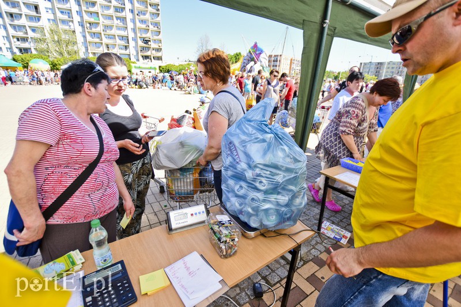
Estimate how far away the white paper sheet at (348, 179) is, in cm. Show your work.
Opposite edges: (334, 176), (358, 182)
True size ≈ 29.3 cm
Apparent size = sqrt((358 - 334)^2 + (182 - 176)^2) = 25 px
Focal length ≈ 200 px
Distance from the camera = focal length * true size / apparent size = 200 * 29.3 / 25 = 234.4 cm
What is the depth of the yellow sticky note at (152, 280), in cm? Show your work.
Opposite edges: (139, 287), (168, 278)
True size ≈ 15.7 cm
Apparent size = sqrt((168 - 139)^2 + (287 - 278)^2) = 30 px
Distance from the camera = focal length * true size / apparent size = 200 * 15.7 / 30 = 104.7 cm
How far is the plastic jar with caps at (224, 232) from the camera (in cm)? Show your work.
Opposite edges: (223, 213), (223, 258)
True size ≈ 29.4 cm
Apparent size = 258 - 213 = 45 px
Distance from the camera = focal length * true size / apparent size = 200 * 29.4 / 45 = 130.7 cm
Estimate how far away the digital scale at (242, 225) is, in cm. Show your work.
Opposite edges: (220, 204), (266, 231)
True size ≈ 38.5 cm
Apparent size = sqrt((266 - 220)^2 + (231 - 204)^2) = 53 px
Distance from the camera = focal length * true size / apparent size = 200 * 38.5 / 53 = 145.3 cm
